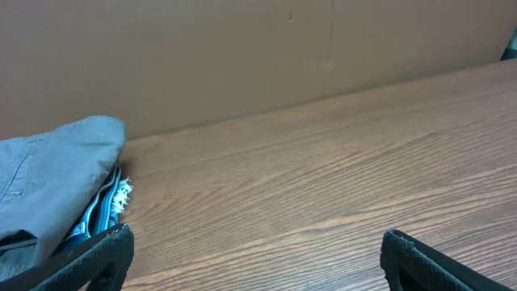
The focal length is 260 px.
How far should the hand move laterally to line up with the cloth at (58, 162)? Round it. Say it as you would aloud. left: eleven inches
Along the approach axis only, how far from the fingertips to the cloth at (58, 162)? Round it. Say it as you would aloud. ten inches
